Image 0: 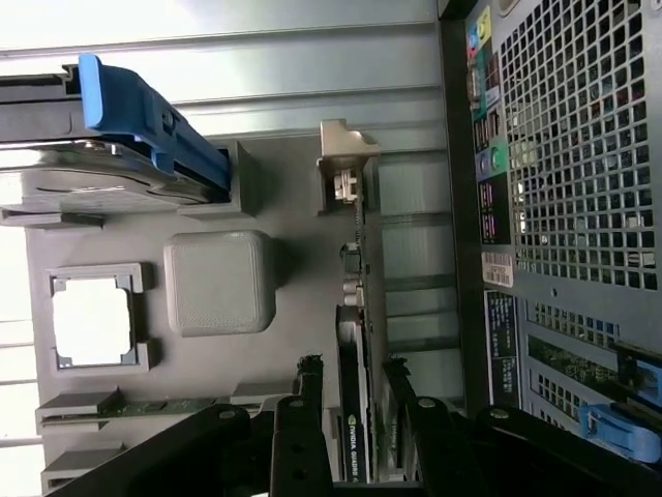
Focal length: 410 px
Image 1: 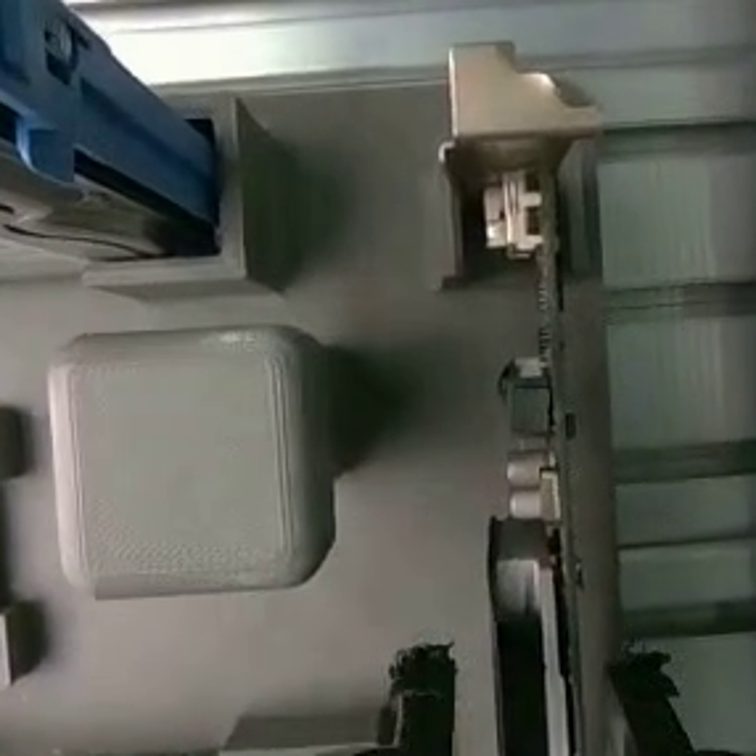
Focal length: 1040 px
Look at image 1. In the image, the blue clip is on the left.
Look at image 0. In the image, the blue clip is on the left.
